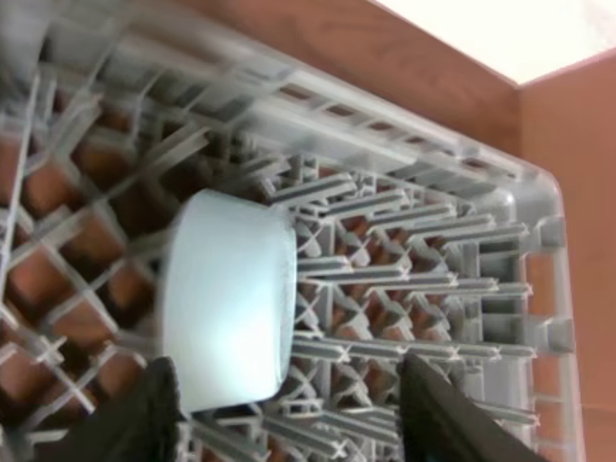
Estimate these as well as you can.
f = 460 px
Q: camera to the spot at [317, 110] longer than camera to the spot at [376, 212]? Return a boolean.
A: false
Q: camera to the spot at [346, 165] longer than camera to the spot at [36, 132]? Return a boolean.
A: true
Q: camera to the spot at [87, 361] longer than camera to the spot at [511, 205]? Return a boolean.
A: false
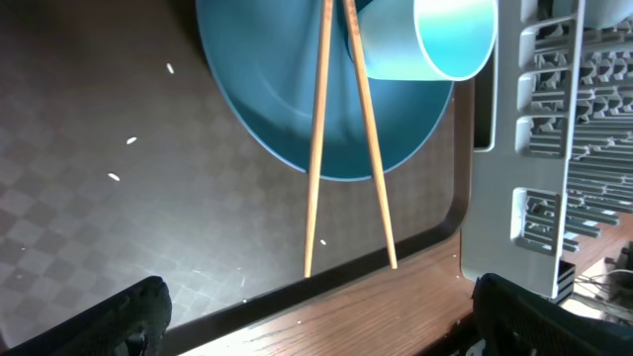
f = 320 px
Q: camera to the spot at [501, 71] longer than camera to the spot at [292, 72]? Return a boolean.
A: true
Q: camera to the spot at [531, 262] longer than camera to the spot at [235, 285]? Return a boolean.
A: true
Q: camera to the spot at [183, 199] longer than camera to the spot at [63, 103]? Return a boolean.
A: true
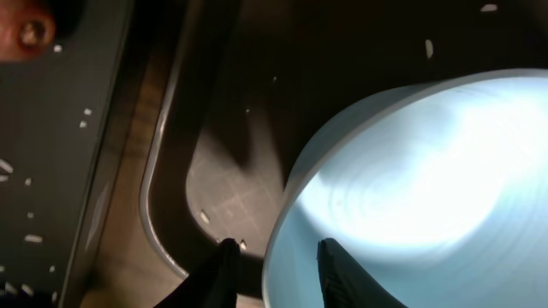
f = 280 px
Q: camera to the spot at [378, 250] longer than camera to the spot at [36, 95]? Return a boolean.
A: true
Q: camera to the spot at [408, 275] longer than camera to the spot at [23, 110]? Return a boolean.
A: true
